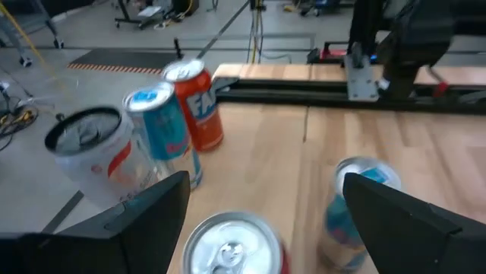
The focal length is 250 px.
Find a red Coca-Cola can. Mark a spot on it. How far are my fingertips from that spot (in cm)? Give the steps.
Where the fingertips would meet: pixel (268, 182), depth ≈ 11.0 cm
Red Coca-Cola can: pixel (235, 246), depth ≈ 13.7 cm
Forward = object depth − fingertip depth = 13.7 − 11.0 = 2.7 cm
Right of the fingertips ≈ -1.5 cm
Down from the fingertips ≈ 4.0 cm
Distance = √(forward² + right² + down²) = √(2.7² + (-1.5)² + 4.0²) = 5.1 cm
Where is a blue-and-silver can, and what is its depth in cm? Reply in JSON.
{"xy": [343, 252], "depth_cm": 23.8}
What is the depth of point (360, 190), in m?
0.09
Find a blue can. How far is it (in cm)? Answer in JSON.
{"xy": [150, 103], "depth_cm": 23.6}
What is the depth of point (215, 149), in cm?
37.1
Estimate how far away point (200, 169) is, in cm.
32.4
